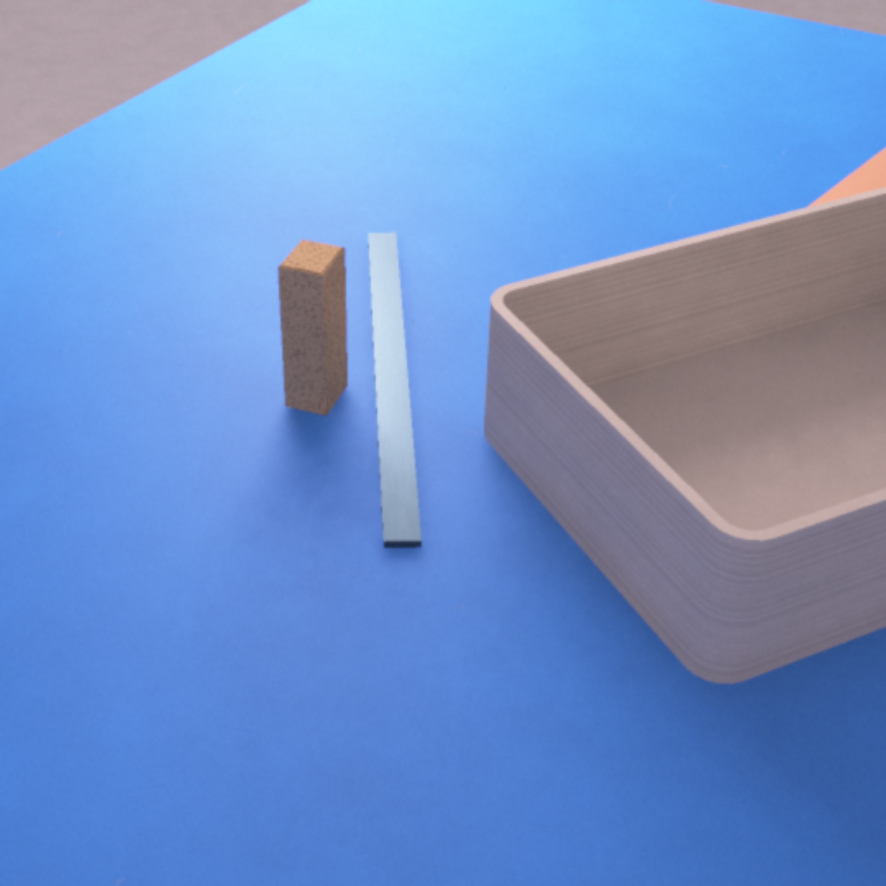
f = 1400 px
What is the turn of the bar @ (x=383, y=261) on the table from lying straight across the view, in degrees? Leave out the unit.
86
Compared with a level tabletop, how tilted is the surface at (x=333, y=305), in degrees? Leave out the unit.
90
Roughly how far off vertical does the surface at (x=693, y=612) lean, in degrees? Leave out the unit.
0
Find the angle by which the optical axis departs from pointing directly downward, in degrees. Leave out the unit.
52
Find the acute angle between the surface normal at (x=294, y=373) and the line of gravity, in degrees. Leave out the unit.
90
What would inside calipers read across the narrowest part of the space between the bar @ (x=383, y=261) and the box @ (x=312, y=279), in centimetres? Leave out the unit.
1
